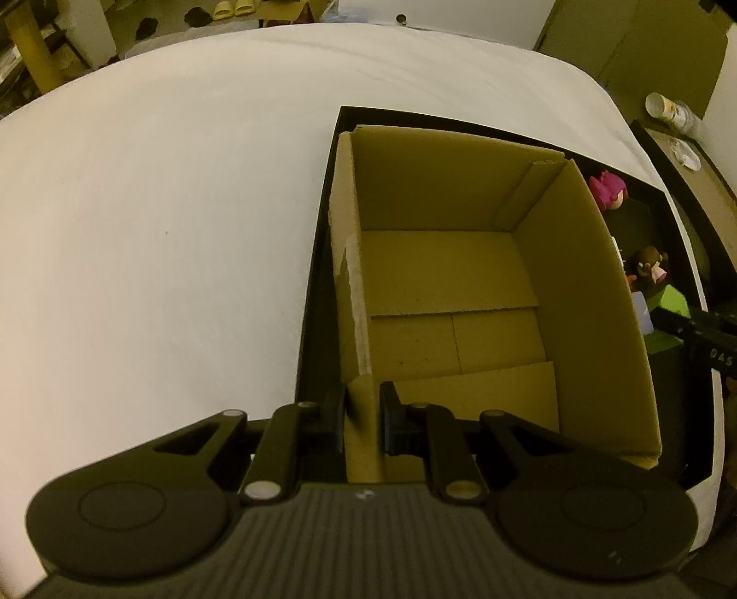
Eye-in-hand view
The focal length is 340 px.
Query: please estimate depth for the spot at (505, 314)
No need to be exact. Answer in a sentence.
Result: The z-distance from the camera to the spot at (505, 314) is 23 centimetres.
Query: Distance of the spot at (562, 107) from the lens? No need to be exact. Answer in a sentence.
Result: The distance between the lens and the spot at (562, 107) is 36 centimetres.
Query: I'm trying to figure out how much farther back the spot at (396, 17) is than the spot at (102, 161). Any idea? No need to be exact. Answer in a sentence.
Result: The front-to-back separation from the spot at (102, 161) back to the spot at (396, 17) is 75 centimetres.
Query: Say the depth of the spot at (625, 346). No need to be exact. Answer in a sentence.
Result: From the look of it, the spot at (625, 346) is 15 centimetres from the camera.
